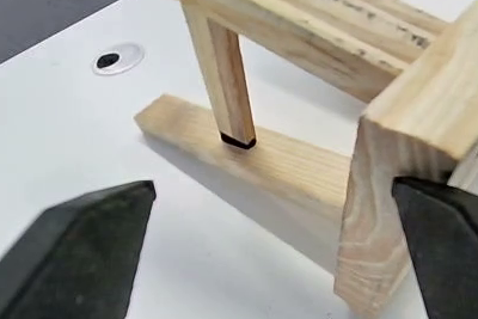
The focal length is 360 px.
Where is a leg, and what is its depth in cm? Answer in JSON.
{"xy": [216, 43], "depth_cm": 19.0}
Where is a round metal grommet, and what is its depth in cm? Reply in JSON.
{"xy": [118, 59], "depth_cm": 39.9}
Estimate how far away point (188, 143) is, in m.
0.281
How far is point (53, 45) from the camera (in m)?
0.438
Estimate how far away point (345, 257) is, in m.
0.144
